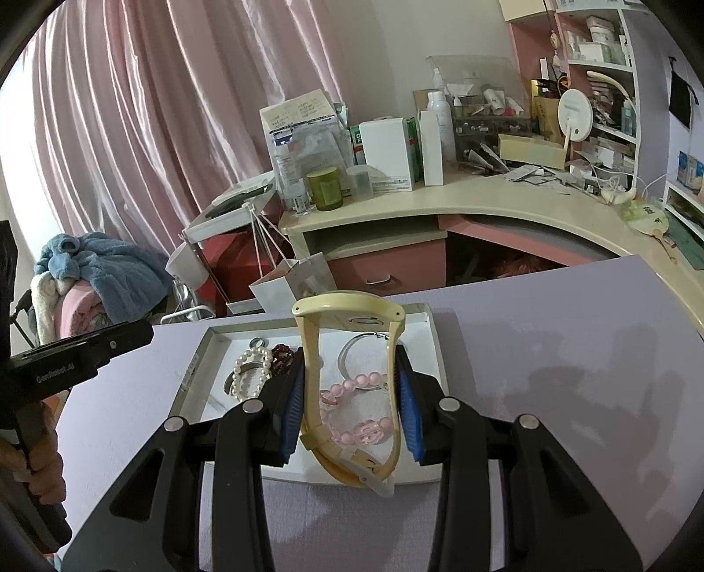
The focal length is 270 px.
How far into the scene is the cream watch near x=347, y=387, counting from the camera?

25.2 centimetres

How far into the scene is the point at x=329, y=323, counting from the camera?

12.0 centimetres

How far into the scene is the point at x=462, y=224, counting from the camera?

59.8 centimetres

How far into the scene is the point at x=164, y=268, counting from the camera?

101.3 centimetres

